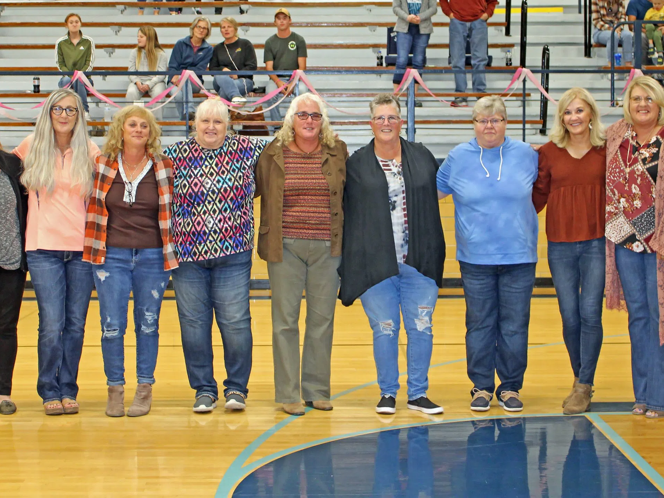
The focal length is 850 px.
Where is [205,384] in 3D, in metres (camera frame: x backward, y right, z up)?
(-4.09, -0.61, -0.65)

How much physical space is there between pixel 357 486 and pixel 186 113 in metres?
5.43

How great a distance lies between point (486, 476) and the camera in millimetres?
3193

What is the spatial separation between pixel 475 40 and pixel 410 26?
2.32ft

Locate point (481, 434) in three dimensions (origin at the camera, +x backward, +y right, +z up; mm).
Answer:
(-3679, 641, -795)

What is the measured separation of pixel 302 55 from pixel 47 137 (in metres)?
5.26

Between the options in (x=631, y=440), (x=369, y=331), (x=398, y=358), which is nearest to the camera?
(x=631, y=440)

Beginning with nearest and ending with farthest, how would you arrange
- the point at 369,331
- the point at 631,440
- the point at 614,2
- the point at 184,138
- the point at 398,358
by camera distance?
the point at 631,440 → the point at 398,358 → the point at 369,331 → the point at 184,138 → the point at 614,2

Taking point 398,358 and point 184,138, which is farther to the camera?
point 184,138

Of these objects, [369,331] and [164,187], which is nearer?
[164,187]

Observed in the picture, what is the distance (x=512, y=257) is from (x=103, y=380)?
7.64 feet

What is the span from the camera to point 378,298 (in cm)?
395

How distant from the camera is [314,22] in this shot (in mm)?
11115

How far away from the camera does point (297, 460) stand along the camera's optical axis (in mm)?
3371

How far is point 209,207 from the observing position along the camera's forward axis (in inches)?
150

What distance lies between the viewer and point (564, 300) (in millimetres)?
3980

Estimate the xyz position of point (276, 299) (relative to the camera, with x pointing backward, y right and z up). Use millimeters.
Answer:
(-3947, -255, -233)

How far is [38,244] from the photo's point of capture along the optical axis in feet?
12.4

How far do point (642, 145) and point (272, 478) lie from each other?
217cm

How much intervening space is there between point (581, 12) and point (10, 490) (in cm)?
1029

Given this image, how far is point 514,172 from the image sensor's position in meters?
3.87

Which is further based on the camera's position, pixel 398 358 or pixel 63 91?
pixel 398 358

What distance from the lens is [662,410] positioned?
12.8 feet
